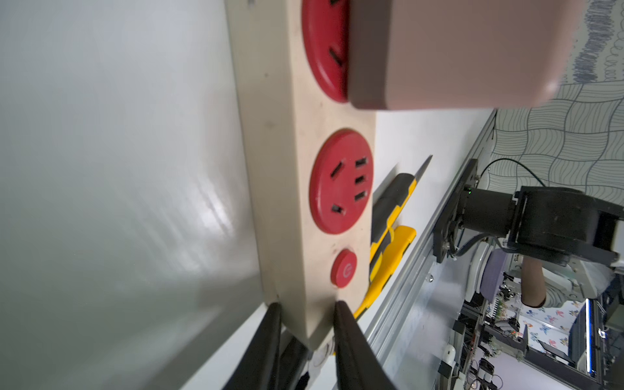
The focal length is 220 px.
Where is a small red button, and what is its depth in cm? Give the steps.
Pixel: (345, 263)
Edge pixels: (335, 284), (352, 252)
Size in the image = sqrt((352 - 335)^2 + (284 - 252)^2) = 36 px
Real size: about 1.4 cm
Depth = focal length * real size / size in the image = 220 * 1.4 / 36 = 8.6 cm
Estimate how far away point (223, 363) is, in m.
0.09
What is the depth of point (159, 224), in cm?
6.4
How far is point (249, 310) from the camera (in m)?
0.10
